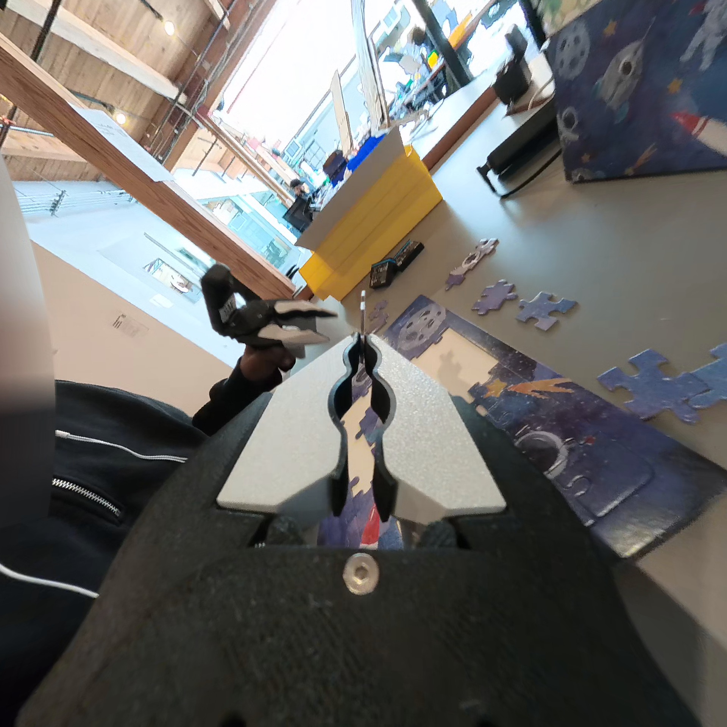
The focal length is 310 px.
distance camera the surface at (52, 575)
Around 22.3 centimeters.
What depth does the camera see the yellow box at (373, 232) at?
Around 53.8 centimeters.
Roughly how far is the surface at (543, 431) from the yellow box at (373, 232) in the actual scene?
Around 46.5 centimeters.
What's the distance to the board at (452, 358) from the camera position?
Around 26.2 centimeters.
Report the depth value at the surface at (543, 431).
Around 16.8 centimeters.
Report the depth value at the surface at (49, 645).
Around 19.9 centimeters.
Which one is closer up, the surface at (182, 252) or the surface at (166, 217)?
The surface at (166, 217).
